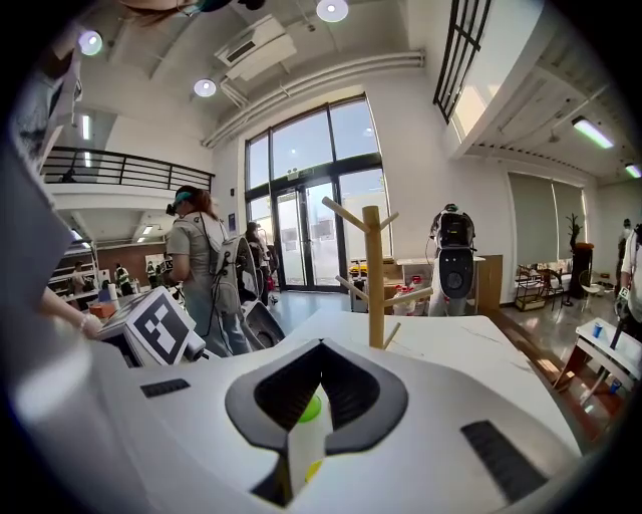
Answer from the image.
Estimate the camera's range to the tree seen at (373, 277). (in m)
0.18 m.
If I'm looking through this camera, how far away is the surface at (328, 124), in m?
2.75 m.
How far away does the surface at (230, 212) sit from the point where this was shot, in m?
3.57 m.
